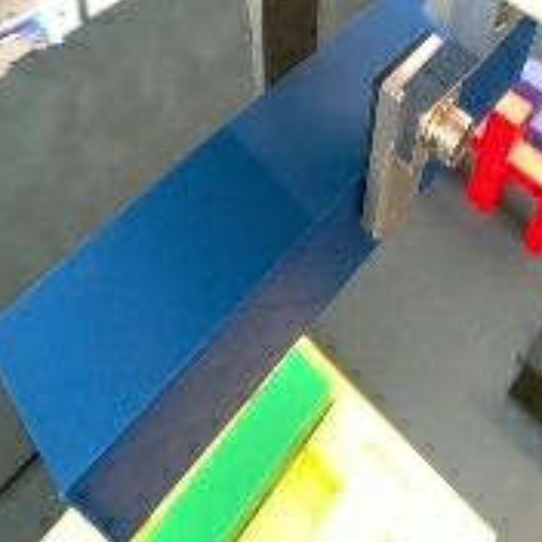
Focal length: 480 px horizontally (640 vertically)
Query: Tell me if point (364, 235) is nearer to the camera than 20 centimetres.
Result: Yes.
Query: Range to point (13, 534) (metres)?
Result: 0.394
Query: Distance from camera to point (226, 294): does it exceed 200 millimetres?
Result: No.
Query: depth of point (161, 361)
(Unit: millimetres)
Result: 115
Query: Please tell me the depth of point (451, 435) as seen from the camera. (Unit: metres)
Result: 0.412
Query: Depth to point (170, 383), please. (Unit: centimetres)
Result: 11.4
